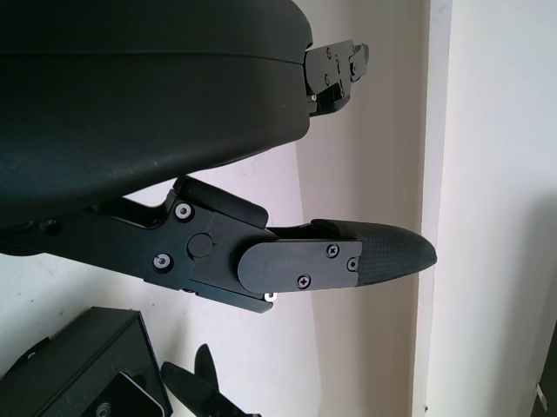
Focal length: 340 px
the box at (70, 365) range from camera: 14.5 centimeters
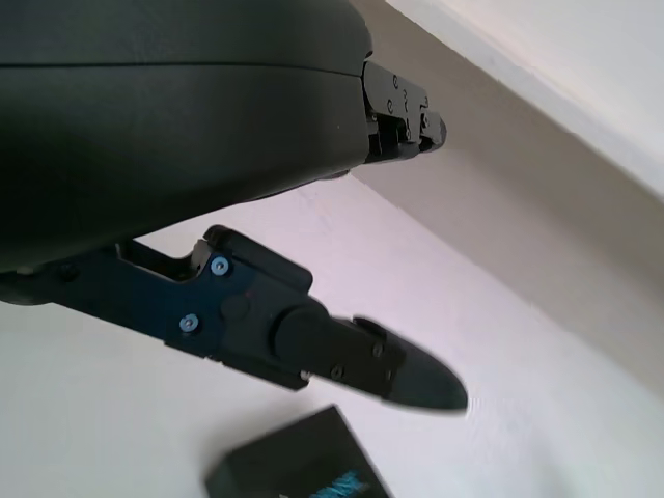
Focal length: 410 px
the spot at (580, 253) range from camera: 49.4 centimeters
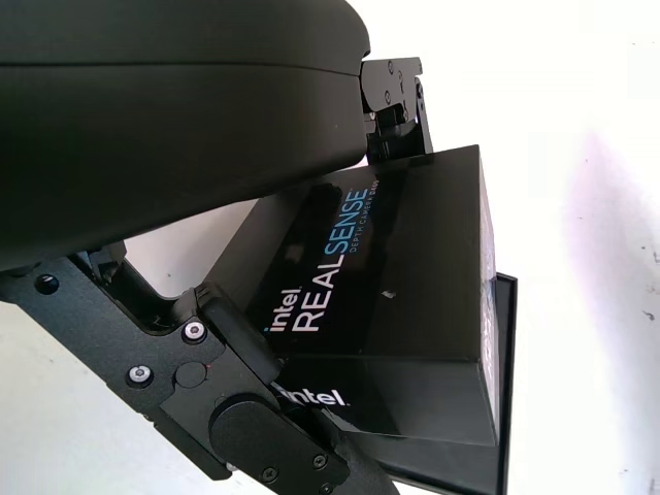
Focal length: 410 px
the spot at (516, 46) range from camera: 26.0 centimeters
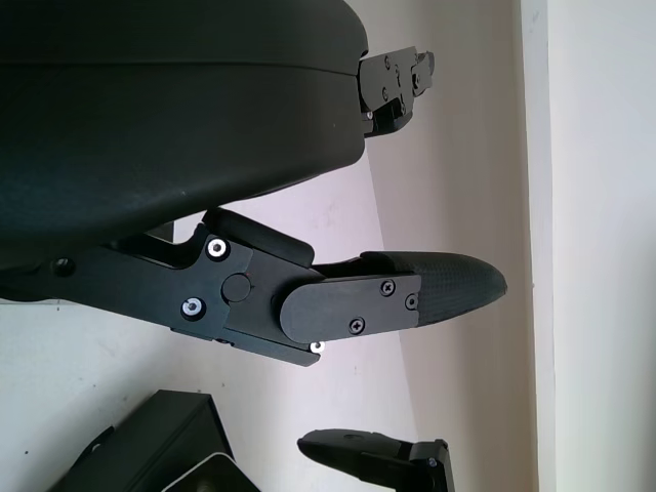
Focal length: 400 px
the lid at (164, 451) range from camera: 15.4 centimeters
